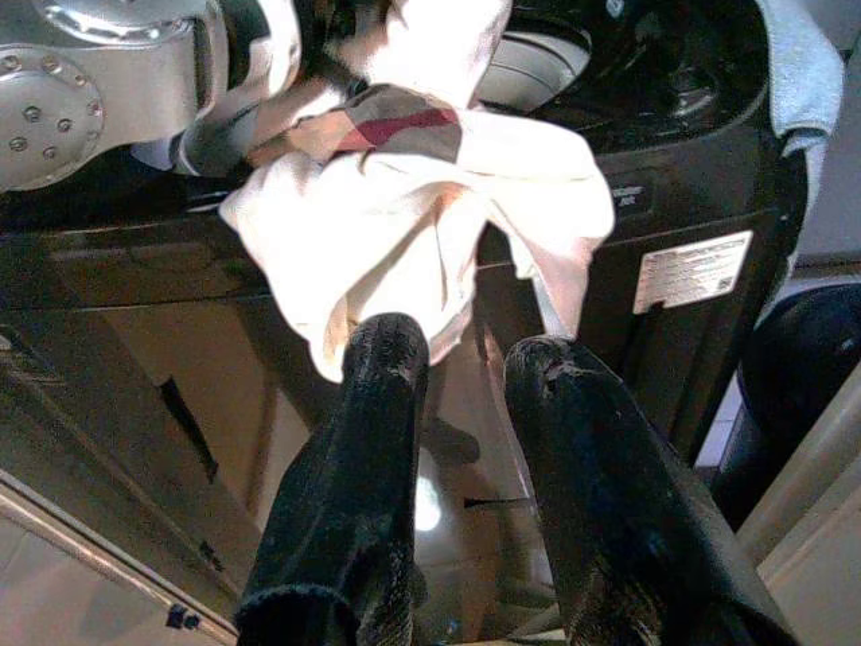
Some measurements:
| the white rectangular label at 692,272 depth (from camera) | 30 cm |
